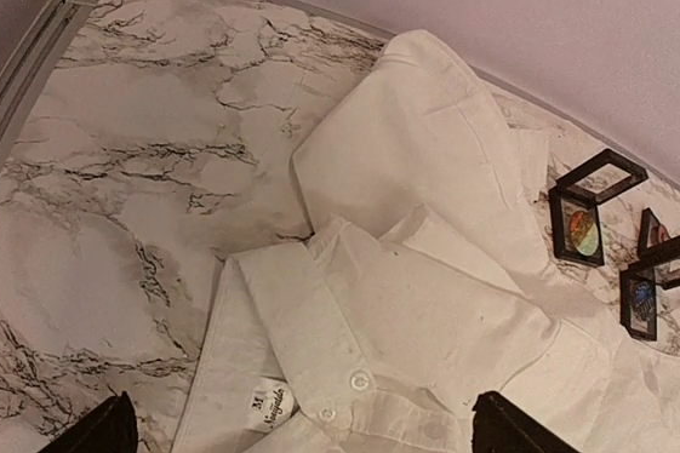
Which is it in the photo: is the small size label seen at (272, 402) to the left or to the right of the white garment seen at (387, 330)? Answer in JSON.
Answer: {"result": "left"}
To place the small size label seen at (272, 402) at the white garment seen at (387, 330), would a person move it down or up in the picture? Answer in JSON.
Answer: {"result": "up"}
